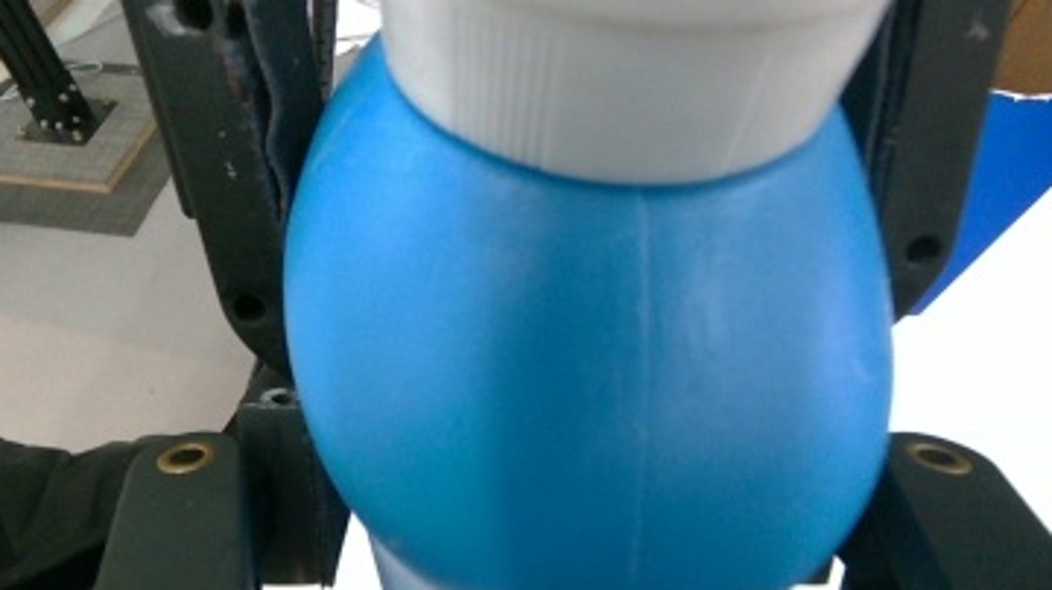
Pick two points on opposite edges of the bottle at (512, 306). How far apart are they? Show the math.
True size ≈ 5.6 cm
Edges: (287, 306), (889, 306)
Size in pixels = 889 - 287 = 602 px
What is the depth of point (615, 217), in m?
0.049
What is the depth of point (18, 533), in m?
0.393
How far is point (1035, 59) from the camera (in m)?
0.315
